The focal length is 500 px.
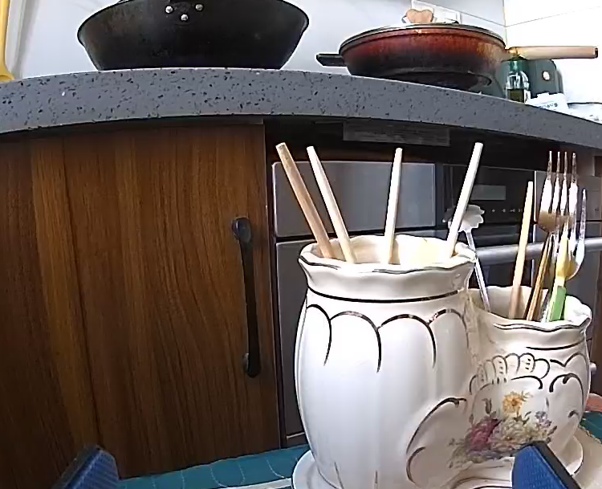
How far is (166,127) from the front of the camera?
1.376 ft

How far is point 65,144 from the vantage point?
380 millimetres

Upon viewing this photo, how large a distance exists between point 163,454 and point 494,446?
1.102ft

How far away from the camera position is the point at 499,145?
2.191ft

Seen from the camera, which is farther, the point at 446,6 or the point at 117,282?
the point at 446,6

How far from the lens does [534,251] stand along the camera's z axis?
583mm

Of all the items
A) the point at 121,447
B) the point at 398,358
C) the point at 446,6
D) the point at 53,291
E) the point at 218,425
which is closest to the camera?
the point at 398,358

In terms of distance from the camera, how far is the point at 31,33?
817mm

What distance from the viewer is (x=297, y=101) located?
44.0 cm

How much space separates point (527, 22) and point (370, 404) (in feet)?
4.766

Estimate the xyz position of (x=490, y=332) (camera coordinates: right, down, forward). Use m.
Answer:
(0.096, 0.043, 0.235)

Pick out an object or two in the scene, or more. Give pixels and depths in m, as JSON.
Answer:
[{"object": "white ceramic double-pot holder", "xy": [397, 375], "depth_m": 0.201}, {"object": "grey countertop", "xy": [156, 102], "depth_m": 0.386}, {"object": "black wok", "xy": [193, 38], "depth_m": 0.609}]

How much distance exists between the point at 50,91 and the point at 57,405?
0.272m

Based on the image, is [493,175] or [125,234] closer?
[125,234]

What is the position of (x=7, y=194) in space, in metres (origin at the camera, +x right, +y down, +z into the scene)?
(-0.244, -0.049, 0.362)

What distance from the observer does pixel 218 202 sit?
447mm

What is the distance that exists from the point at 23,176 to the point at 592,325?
864mm

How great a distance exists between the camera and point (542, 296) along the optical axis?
282mm
